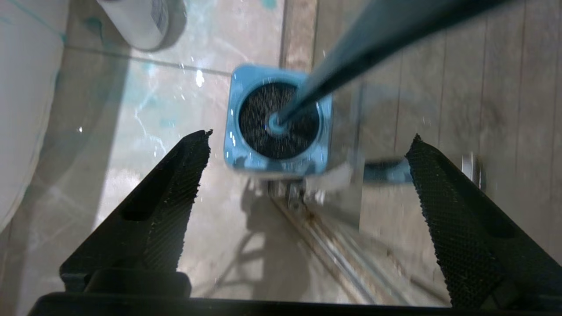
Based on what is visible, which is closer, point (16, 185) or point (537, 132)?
point (16, 185)

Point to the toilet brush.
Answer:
(281, 123)

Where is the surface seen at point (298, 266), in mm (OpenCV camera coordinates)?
(27, 175, 445)

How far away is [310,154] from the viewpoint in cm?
26.5

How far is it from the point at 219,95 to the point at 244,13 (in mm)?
142

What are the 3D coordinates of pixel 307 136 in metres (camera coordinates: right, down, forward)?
(0.025, -0.019, 0.266)

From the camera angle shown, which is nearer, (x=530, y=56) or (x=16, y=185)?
(x=16, y=185)

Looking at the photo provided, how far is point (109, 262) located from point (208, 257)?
0.39 metres

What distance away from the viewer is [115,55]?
41.0 centimetres

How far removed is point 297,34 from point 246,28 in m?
0.09

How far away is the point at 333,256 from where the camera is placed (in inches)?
16.57

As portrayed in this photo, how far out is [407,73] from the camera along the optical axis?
0.45 m

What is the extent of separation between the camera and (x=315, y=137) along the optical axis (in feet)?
0.87

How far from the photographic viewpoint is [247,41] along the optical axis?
1.472 feet

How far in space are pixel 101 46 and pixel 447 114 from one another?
0.56 m

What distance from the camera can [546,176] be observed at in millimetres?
510

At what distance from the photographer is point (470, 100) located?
1.583 ft

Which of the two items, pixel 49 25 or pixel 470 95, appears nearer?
pixel 49 25
